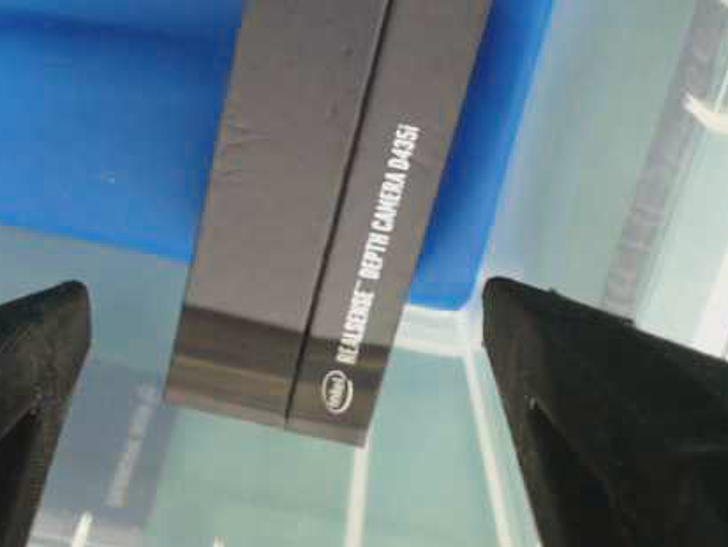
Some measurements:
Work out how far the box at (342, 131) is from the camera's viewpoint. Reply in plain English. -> Seen from the camera, the box at (342, 131) lies at a depth of 256 mm.
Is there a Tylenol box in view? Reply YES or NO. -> NO
